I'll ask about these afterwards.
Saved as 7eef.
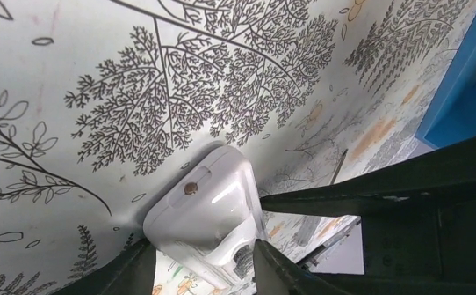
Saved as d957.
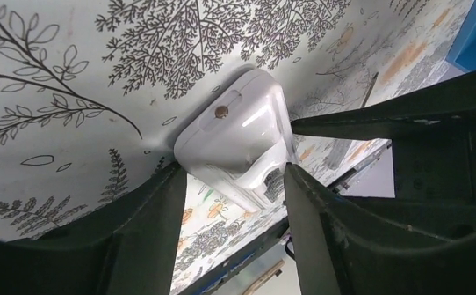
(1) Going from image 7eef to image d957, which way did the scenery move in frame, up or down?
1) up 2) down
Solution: 1
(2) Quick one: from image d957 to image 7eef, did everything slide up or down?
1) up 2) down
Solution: 2
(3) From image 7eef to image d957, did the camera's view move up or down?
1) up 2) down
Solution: 2
